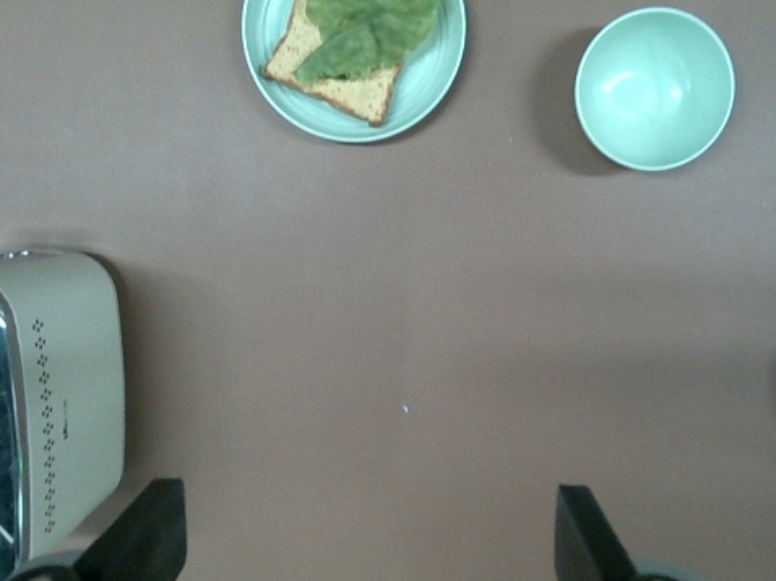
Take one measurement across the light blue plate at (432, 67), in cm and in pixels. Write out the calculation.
Real size ~ 19.8 cm
Edge pixels: (242, 26), (465, 26)
Size in the image = 465 - 242 = 223 px
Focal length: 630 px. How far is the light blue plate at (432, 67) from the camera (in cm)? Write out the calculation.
Depth = focal length * real size / size in the image = 630 * 19.8 / 223 = 55.9 cm
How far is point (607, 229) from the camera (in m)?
0.59
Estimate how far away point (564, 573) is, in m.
0.14
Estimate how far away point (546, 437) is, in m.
0.62
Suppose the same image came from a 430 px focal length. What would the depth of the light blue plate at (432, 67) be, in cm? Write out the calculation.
Depth = focal length * real size / size in the image = 430 * 19.8 / 223 = 38.2 cm
